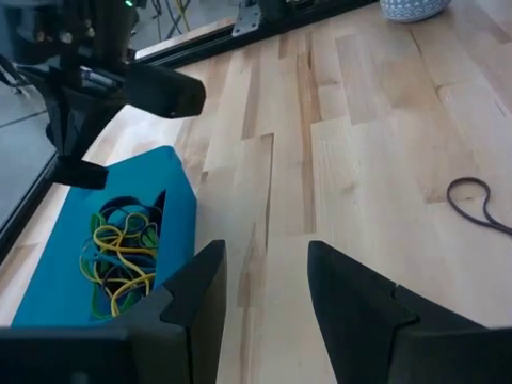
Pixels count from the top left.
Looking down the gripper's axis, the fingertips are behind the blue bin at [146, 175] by 0.26 m.
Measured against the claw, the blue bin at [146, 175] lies left.
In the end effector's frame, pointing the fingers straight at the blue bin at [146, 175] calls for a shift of 0.11 m to the left and 0.05 m down.
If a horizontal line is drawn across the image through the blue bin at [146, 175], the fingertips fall below it.
